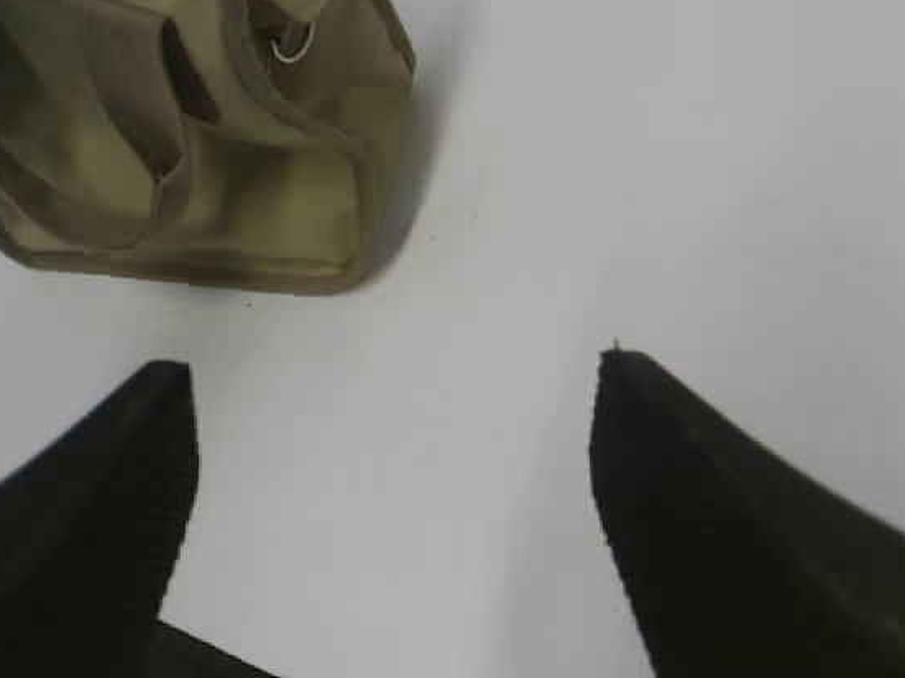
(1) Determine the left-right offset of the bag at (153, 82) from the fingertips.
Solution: left: 93 millimetres
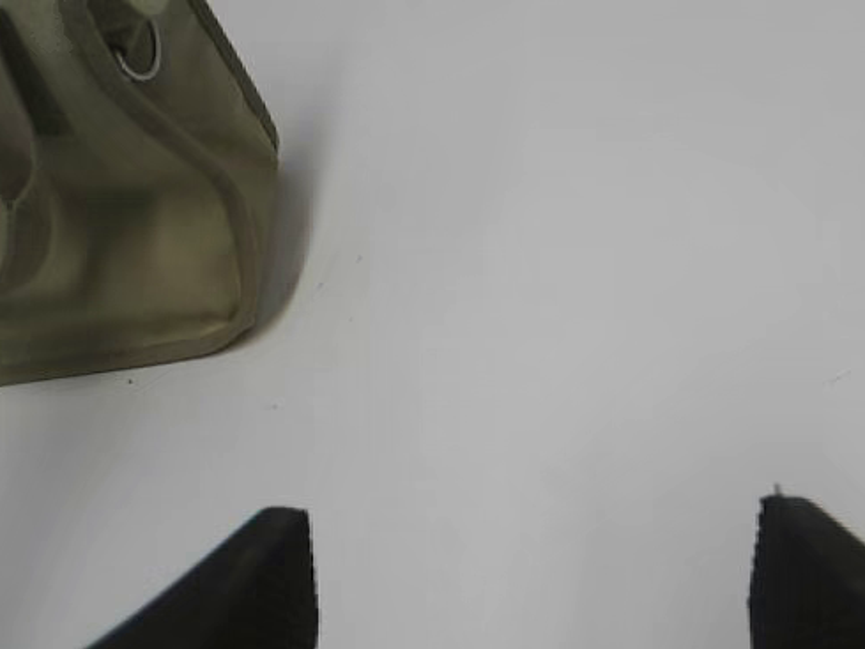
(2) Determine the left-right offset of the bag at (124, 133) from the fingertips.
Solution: left: 169 millimetres
